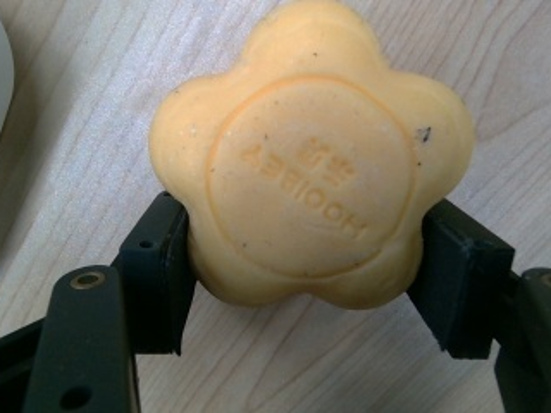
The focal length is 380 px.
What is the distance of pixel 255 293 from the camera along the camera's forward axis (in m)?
0.072

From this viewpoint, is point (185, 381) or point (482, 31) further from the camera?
point (185, 381)

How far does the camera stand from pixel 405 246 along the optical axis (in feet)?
0.233

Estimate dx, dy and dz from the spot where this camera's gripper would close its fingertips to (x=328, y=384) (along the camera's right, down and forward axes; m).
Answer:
(0.012, 0.055, 0.009)

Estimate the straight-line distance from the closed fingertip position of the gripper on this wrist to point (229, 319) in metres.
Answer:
0.038

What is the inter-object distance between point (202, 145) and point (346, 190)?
0.026m

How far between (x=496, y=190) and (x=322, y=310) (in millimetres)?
59

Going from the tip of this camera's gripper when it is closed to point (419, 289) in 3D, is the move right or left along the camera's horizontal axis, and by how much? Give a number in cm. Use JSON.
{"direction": "right", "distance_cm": 2.7}

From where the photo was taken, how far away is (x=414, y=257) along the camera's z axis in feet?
0.244

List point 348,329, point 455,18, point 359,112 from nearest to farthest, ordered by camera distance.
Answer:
point 359,112 < point 455,18 < point 348,329

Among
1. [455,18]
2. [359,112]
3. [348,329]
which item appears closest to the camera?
[359,112]

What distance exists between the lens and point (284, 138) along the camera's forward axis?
0.202 feet

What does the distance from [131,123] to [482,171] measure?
0.315 ft

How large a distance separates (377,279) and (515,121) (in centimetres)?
6.3

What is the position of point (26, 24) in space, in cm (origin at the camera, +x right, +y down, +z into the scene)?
(-6.4, -4.7, 9.3)

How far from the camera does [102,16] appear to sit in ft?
0.303

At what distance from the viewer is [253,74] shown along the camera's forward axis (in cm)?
6.3

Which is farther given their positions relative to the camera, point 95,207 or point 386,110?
point 95,207

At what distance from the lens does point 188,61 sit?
0.313 ft

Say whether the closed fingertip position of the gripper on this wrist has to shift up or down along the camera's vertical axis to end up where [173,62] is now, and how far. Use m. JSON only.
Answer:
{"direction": "up", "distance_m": 0.039}

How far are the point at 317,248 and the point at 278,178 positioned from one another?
15 mm

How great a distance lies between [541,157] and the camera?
0.102m

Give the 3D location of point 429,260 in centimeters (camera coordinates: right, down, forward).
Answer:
(3.2, 1.1, 8.0)

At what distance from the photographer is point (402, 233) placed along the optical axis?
0.069 meters

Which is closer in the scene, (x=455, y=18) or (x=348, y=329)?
(x=455, y=18)

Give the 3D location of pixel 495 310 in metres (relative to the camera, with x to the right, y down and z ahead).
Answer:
(0.041, 0.020, 0.072)
